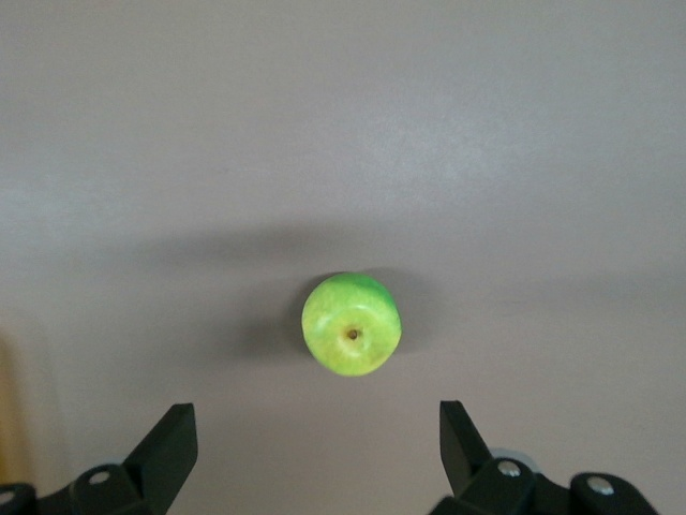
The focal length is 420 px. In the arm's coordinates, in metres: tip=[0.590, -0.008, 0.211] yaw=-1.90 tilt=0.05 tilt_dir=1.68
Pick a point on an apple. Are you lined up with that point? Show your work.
Apple: at (351, 319)
Where the gripper would land: (339, 308)
Offset right in the image ≈ 0.009 m
Offset up in the image ≈ -0.008 m
Image right, in the arm's axes = (cos(yaw), sin(yaw)) = (cos(-1.90), sin(-1.90)) = (-0.323, -0.946)
Image up, in the arm's axes = (-sin(yaw), cos(yaw)) = (0.946, -0.323)
Move = offset right * image right + offset up * image up = 0.009 * (-0.323, -0.946) + (-0.008) * (0.946, -0.323) = (-0.010, -0.006) m
Target = tip + move = (0.590, -0.008) + (-0.010, -0.006) = (0.580, -0.014) m
Distance to move = sqrt((-0.010)^2 + (-0.006)^2) = 0.012 m
Lined up (within 0.02 m)? 0.012 < 0.02, so yes
